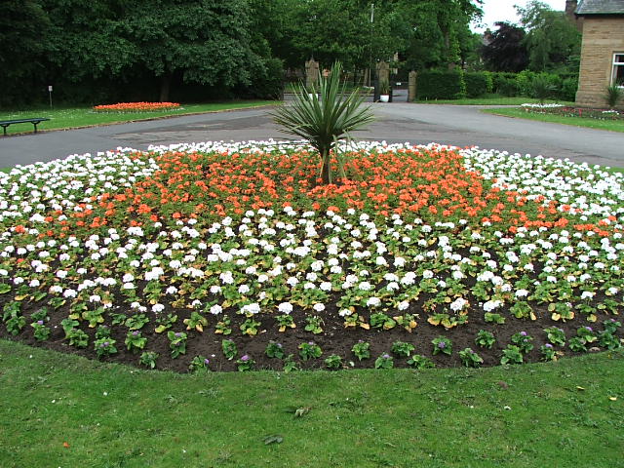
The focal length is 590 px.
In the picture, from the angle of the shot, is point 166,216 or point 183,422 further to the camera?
point 166,216

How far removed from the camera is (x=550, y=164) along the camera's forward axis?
10.2m

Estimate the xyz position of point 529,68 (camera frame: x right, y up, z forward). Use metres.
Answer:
(19.88, 15.08, 53.72)

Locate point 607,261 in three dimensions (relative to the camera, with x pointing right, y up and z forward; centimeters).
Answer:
(295, -28, 586)

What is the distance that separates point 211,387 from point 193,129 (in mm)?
15082

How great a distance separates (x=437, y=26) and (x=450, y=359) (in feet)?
148

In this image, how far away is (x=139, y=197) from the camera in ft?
25.1

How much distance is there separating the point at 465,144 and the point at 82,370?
448 inches

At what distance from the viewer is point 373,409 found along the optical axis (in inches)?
136

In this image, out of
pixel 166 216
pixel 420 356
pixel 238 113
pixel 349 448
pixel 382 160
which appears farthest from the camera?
pixel 238 113

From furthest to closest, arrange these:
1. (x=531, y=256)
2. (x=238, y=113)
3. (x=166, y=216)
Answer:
(x=238, y=113) > (x=166, y=216) > (x=531, y=256)

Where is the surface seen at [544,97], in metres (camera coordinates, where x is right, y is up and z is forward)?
(11.32, 6.67, 28.66)

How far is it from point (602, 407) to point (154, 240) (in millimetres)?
4688

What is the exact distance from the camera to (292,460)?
3.03m

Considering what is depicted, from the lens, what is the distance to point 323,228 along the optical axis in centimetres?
681

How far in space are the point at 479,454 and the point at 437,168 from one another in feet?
21.4

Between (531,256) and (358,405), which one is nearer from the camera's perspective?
(358,405)

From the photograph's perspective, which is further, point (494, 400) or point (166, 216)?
point (166, 216)

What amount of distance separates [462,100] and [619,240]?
103 ft

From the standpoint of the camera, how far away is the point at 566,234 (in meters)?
6.33

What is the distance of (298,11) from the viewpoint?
44688mm

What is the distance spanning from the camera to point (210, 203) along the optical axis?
7.48 meters

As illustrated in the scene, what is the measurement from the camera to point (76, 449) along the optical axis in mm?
3123
